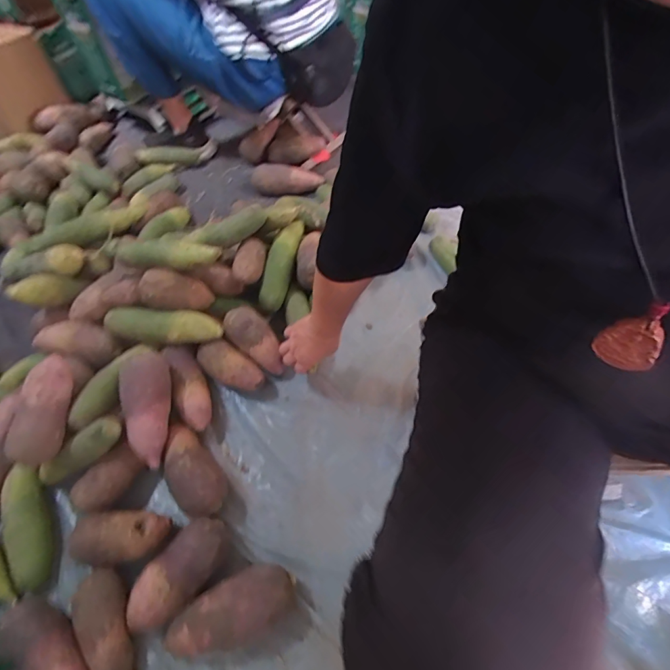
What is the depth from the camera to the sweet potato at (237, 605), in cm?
51.6
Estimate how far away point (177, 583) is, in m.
0.509
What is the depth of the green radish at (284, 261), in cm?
81.1
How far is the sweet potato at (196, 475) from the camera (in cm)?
62.9
